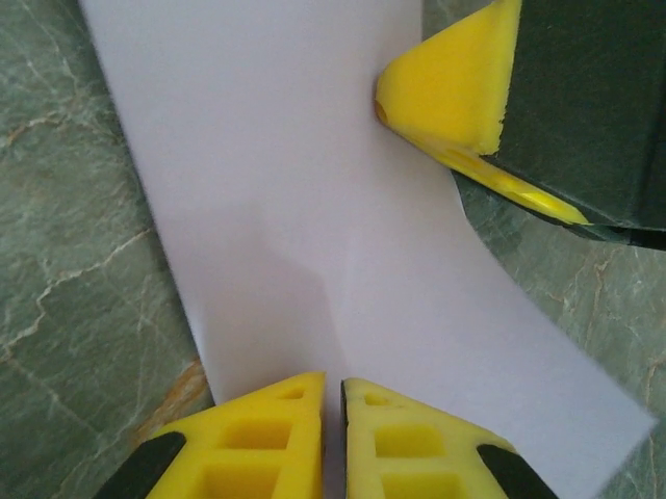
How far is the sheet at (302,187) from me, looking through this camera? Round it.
roughly 10 centimeters

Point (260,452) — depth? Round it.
roughly 6 centimeters

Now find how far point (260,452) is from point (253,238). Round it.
roughly 5 centimeters

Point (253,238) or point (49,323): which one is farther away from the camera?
point (253,238)

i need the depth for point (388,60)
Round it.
roughly 13 centimeters

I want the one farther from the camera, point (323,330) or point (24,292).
point (323,330)

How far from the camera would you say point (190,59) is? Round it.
roughly 9 centimeters

